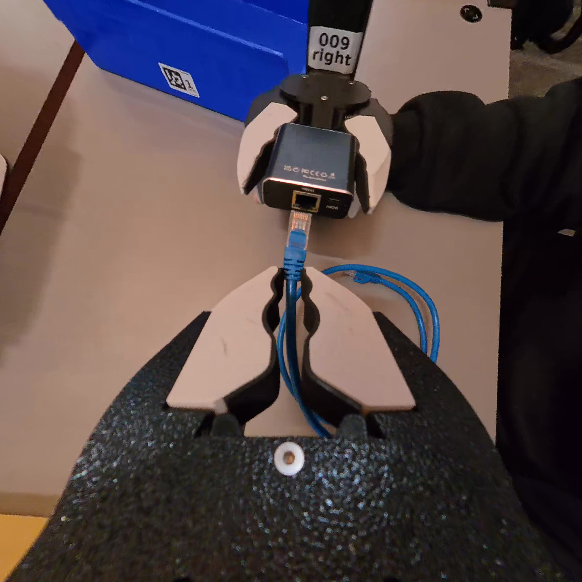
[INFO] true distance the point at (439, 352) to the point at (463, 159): 21.2 centimeters.
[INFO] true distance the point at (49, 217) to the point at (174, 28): 24.0 centimeters.
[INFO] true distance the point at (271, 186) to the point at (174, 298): 19.1 centimeters.
